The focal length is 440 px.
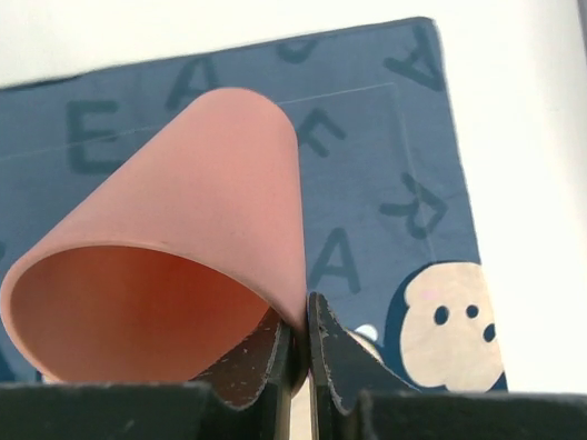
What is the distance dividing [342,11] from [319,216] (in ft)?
0.600

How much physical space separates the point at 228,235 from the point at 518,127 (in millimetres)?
398

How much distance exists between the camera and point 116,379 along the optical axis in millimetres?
147

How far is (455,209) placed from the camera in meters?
0.410

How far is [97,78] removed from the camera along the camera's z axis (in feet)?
1.189

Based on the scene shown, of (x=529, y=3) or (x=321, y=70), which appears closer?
(x=321, y=70)

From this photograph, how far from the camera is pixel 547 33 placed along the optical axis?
426 mm

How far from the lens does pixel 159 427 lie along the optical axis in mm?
32

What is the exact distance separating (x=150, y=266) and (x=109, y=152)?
0.711ft

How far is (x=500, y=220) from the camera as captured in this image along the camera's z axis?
1.377ft

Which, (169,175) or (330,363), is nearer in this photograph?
(330,363)

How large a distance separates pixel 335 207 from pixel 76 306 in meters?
0.272

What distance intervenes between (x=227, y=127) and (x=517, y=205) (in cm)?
35.1

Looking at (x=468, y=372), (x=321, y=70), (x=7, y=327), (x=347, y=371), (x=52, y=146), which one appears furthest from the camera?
(x=468, y=372)

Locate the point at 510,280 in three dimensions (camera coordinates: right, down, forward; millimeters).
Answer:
(218, 61, 423)

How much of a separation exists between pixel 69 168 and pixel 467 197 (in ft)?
1.155

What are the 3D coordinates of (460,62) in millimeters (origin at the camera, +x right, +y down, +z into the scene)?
(159, -149, 411)

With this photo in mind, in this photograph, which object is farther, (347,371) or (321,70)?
(321,70)

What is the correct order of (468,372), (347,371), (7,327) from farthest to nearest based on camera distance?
(468,372), (7,327), (347,371)

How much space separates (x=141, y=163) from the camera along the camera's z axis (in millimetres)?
142

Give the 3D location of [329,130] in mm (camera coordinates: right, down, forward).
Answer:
(33, -79, 391)

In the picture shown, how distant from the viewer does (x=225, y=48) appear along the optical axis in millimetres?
378

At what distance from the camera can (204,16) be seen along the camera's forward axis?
375 mm
